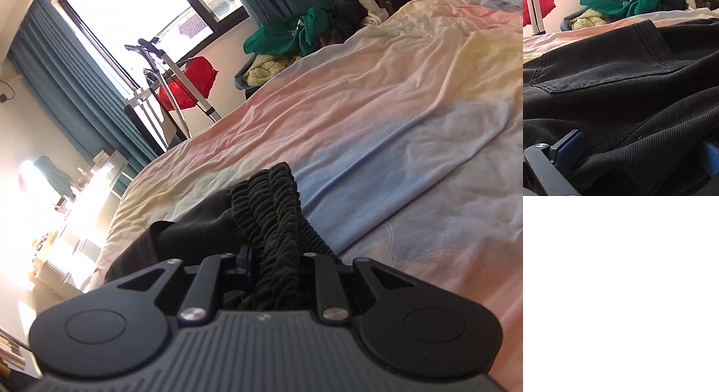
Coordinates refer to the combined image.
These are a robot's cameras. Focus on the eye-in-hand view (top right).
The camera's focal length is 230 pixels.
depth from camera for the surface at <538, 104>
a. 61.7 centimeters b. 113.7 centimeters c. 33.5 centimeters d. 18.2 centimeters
d
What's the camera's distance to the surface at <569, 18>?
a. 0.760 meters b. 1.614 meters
b
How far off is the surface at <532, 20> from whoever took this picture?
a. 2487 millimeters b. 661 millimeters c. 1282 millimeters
c
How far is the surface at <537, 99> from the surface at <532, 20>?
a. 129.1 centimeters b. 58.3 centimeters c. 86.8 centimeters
a
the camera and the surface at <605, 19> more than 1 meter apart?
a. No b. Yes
b
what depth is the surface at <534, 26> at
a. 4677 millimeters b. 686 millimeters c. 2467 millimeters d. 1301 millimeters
d
